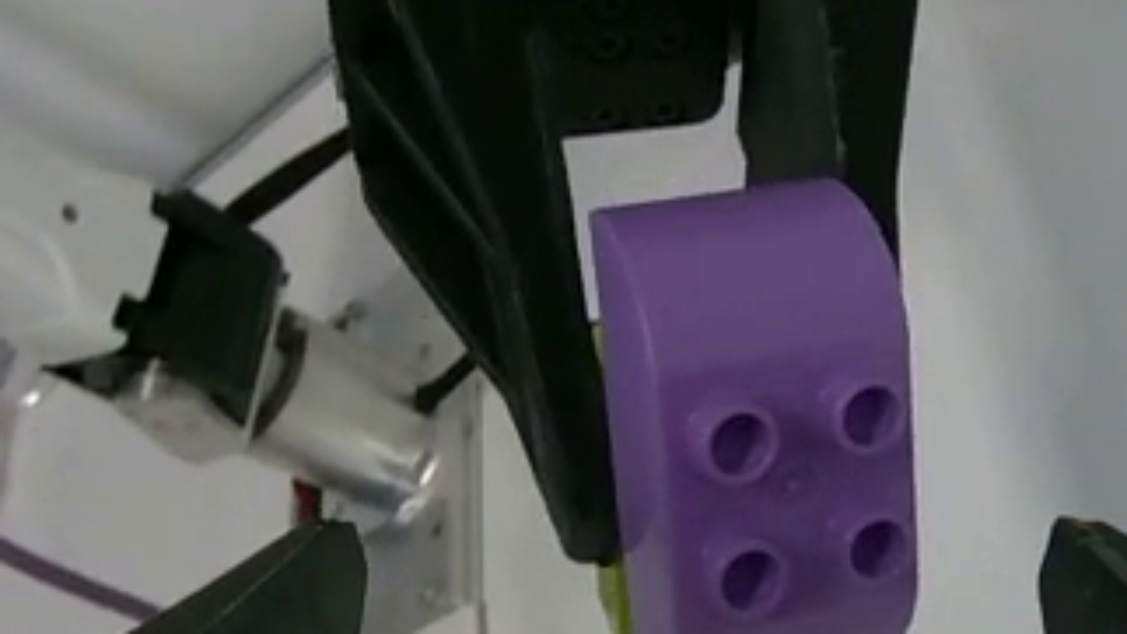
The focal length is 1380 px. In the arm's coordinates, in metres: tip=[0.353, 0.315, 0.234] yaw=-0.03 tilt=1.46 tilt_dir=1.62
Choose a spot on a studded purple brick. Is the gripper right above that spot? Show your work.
Studded purple brick: pixel (750, 306)
Going straight down, the gripper lands at: (771, 598)
Gap right in the image ≈ 0.010 m
Gap up in the image ≈ 0.026 m
Image right, in the arm's axes = (cos(yaw), sin(yaw)) = (cos(-0.03), sin(-0.03)) = (1.000, -0.030)
Image up, in the arm's axes = (-sin(yaw), cos(yaw)) = (0.030, 1.000)
Move = gap right × image right + gap up × image up = 0.010 × (1.000, -0.030) + 0.026 × (0.030, 1.000) = (0.011, 0.026) m
Goal = tip + move = (0.353, 0.315) + (0.011, 0.026) = (0.364, 0.341) m
Distance to move = √(0.011² + 0.026²) = 0.028 m
Lined up (within 0.02 m)? 0.028 ≥ 0.02, so no
